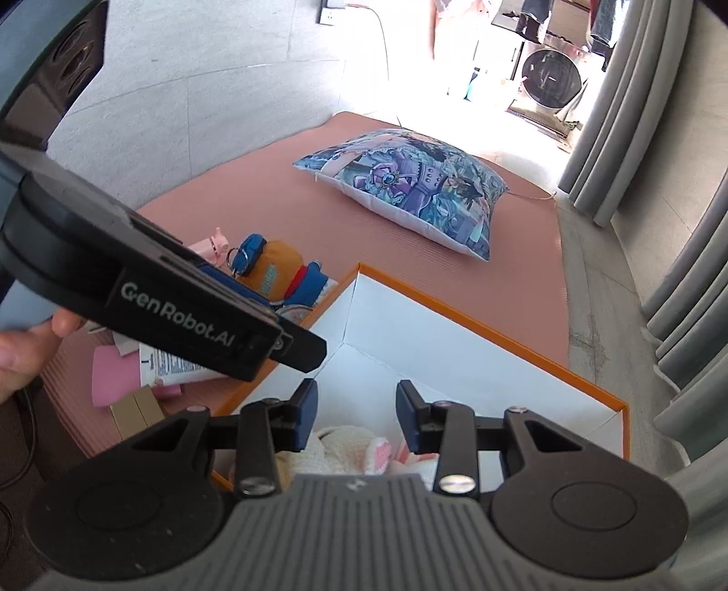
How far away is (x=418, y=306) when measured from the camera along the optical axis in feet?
0.976

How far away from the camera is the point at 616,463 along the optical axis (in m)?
0.051

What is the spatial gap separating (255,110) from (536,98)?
263.6 cm

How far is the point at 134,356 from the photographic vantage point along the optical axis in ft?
0.971

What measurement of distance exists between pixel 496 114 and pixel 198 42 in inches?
82.90

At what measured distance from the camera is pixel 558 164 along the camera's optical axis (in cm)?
130.9

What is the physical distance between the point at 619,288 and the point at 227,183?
0.889m

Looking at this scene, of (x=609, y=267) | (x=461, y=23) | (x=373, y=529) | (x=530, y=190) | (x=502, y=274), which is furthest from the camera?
(x=461, y=23)

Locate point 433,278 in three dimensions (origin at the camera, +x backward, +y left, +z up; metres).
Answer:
(-0.495, -0.112, 0.041)

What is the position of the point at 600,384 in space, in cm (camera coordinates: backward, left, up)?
(-41.5, -37.0, -12.0)

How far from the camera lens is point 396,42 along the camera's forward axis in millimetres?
1058

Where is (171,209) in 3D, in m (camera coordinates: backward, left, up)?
(-0.516, 0.326, 0.170)

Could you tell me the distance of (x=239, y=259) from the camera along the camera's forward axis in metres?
0.338

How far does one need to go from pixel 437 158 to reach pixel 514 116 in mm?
2186

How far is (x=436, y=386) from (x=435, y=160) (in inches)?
15.25

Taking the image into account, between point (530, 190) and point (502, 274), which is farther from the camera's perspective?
point (530, 190)

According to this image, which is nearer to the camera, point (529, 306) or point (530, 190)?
point (529, 306)

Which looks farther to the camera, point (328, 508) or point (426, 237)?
point (426, 237)

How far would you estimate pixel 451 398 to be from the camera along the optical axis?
35.0 cm

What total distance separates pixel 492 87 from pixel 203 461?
2778mm

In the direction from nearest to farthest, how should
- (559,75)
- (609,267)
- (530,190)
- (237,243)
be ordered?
(237,243) → (609,267) → (530,190) → (559,75)

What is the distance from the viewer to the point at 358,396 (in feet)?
1.110

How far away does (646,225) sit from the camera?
0.667m
